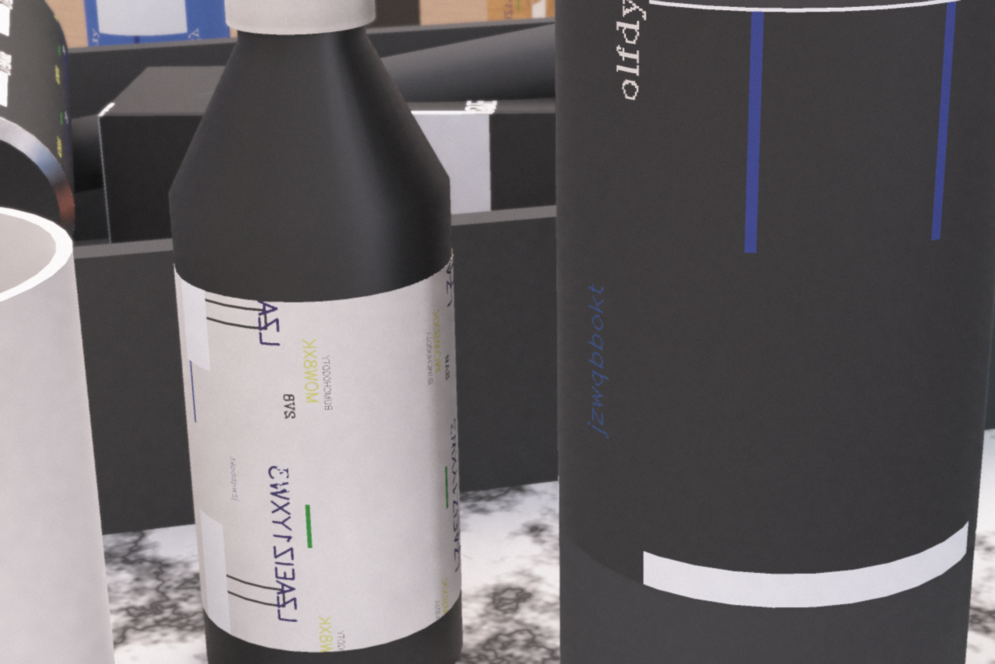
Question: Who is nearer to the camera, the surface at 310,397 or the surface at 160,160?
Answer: surface at 310,397

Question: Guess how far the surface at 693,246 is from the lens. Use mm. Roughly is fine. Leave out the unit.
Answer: 337

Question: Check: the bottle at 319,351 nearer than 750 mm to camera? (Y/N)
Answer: Y

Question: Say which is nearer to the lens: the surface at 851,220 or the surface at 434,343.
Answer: surface at 851,220

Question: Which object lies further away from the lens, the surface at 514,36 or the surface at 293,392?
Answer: surface at 514,36

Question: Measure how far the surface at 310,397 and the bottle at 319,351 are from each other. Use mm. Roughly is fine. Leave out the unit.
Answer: 10

